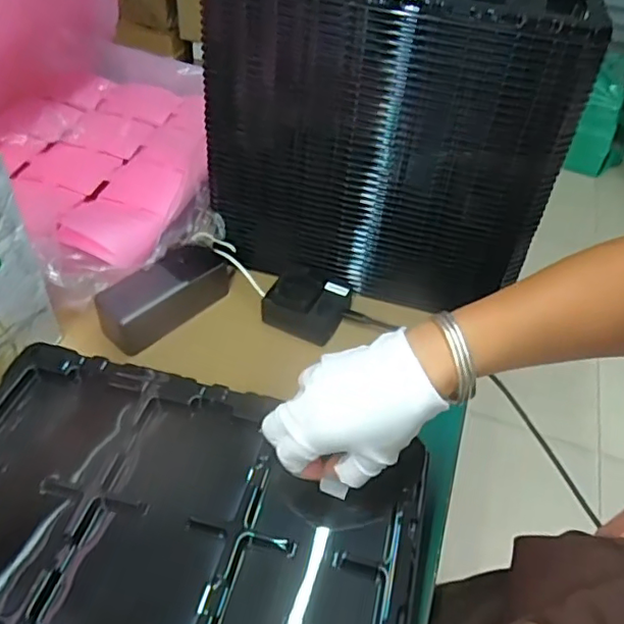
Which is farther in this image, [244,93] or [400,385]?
[244,93]

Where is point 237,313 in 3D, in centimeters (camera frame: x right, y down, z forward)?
(-7.8, -0.2, 62.6)

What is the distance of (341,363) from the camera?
1.426ft

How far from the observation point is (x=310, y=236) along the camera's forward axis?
685mm

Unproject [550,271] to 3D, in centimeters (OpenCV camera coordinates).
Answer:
(18.4, -3.2, 43.4)

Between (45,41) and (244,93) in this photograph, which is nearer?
(244,93)

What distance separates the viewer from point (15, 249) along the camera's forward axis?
0.500 m

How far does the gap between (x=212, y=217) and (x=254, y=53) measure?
0.198 metres

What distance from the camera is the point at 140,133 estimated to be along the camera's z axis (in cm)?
75.6

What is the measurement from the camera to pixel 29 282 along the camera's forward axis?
535 mm

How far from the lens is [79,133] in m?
0.747

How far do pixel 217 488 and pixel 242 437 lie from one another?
0.040 metres

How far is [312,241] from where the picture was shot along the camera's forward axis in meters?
0.690

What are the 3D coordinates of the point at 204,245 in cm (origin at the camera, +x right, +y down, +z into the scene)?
(-11.7, -7.7, 64.4)

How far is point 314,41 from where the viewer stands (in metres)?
0.476

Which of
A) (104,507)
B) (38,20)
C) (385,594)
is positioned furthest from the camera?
(38,20)

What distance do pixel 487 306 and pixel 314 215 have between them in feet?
0.964

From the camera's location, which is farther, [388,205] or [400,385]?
[388,205]

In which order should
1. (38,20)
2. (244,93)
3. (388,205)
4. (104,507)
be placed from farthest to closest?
(38,20)
(388,205)
(244,93)
(104,507)

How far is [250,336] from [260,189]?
164 millimetres

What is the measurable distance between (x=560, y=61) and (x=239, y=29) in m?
0.272

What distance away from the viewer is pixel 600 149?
2545mm

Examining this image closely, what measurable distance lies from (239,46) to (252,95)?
52 millimetres
